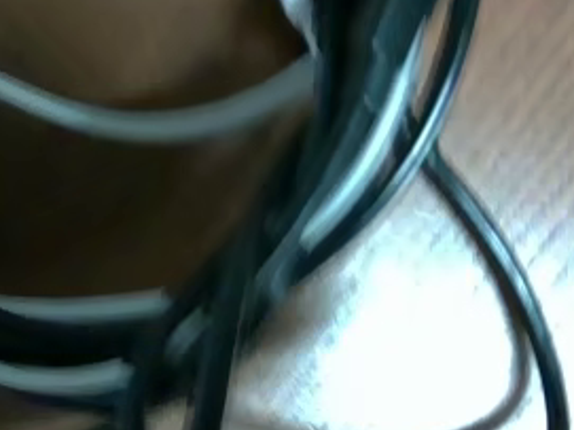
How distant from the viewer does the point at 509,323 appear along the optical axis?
0.451 ft

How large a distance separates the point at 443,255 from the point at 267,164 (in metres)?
0.039

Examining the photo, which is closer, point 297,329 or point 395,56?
point 395,56

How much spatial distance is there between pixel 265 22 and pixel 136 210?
39 millimetres

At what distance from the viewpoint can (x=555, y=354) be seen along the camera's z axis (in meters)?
0.139

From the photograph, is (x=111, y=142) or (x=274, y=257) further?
(x=111, y=142)

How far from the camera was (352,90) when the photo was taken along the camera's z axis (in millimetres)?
93

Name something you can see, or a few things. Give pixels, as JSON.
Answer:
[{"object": "white cable", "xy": [43, 102]}]

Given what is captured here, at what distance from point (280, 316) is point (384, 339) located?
2.1 centimetres

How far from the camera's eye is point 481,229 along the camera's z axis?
0.132 m

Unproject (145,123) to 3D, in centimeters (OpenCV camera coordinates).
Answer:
(-2.4, -1.5, 11.8)

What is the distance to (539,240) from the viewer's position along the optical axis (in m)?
0.136

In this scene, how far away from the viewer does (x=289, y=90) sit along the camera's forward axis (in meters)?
0.121

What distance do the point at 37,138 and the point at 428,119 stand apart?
64 mm

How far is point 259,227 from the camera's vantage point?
9.8 cm

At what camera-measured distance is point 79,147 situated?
4.61 inches

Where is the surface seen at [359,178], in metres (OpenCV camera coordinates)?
(0.010, -0.005, 0.096)
